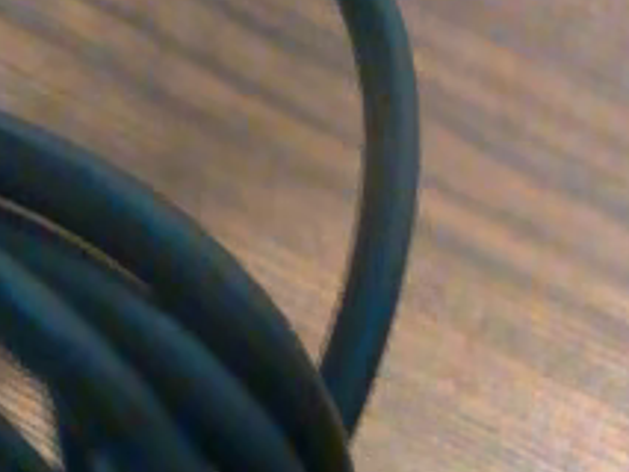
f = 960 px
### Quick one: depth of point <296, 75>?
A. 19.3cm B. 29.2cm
A.

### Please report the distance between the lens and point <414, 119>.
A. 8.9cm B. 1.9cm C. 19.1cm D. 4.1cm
C.

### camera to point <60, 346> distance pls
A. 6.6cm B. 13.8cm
A.

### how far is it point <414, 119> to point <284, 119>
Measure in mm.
24mm

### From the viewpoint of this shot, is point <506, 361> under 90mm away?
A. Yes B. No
B.

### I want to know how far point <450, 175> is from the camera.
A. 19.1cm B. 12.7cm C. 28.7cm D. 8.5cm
A.

